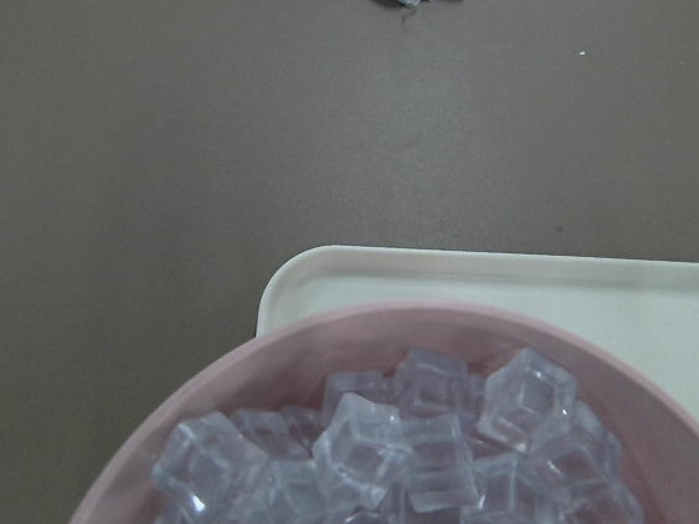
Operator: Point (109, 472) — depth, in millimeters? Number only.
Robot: 153
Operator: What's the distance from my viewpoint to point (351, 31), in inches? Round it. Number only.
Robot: 14
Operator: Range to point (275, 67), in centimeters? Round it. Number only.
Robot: 33
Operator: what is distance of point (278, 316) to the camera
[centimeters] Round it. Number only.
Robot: 27
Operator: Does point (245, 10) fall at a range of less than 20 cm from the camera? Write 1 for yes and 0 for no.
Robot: 0
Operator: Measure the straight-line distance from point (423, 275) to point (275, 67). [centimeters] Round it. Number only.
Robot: 15
